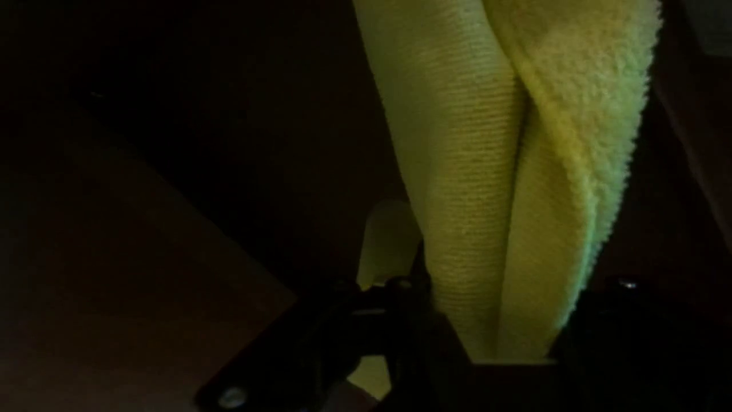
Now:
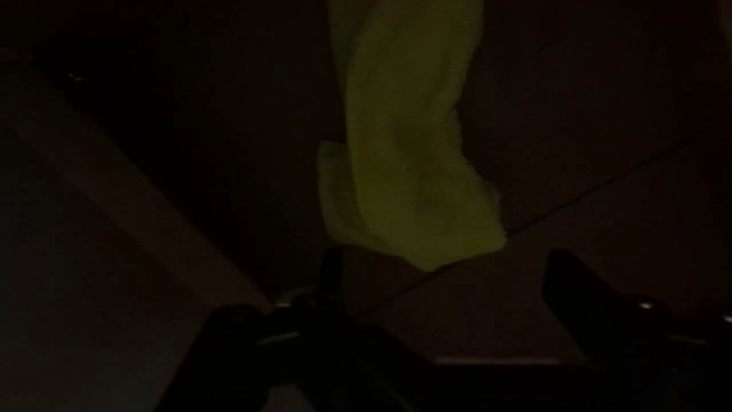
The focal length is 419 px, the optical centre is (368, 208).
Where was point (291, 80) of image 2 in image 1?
[281, 82]
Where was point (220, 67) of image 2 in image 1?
[219, 75]
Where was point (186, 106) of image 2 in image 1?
[193, 110]
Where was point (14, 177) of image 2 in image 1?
[64, 184]
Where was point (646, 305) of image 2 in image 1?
on the gripper
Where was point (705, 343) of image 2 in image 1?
on the gripper
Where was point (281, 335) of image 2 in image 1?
on the gripper
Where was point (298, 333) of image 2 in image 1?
on the gripper
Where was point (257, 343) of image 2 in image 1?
on the gripper
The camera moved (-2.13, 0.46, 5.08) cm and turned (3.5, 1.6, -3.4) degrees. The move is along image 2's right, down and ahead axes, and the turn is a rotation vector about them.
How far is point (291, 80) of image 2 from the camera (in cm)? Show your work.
In image 1: (281, 82)
Lens distortion: small
Corrected for the turn = (281, 82) rotated by (-3.5, -1.6, 3.4) degrees = (277, 104)
Disparity in y = 104 − 80 = 24 px
Pixels from centre = 104 − 208 = -104 px
Depth = (focal length × move down − pixels from centre × move ahead) ÷ disparity = (419 × 0.46 − (-104) × 5.08) ÷ 24 = (192.74 − (-528.32)) ÷ 24 = 721.06 ÷ 24 = 30.0 cm
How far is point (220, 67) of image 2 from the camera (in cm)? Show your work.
In image 1: (219, 75)
Lens distortion: small
Corrected for the turn = (219, 75) rotated by (-3.5, -1.6, 3.4) degrees = (216, 93)
Disparity in y = 93 − 67 = 26 px
Pixels from centre = 93 − 208 = -115 px
Depth = (focal length × move down − pixels from centre × move ahead) ÷ disparity = (419 × 0.46 − (-115) × 5.08) ÷ 26 = (192.74 − (-584.2)) ÷ 26 = 776.94 ÷ 26 = 29.9 cm
